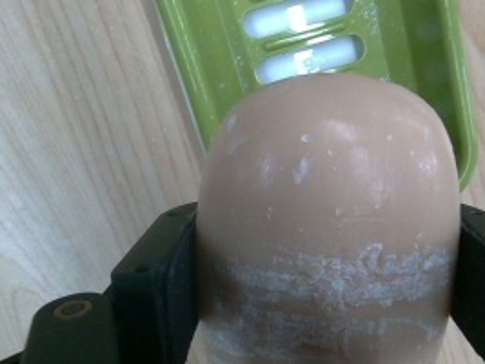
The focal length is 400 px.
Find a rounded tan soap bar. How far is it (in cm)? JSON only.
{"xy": [327, 233], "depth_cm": 6.6}
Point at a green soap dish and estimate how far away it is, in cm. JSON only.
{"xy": [244, 42], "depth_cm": 14.4}
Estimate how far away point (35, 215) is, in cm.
15.7
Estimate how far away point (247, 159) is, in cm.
6.8
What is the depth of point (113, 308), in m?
0.065
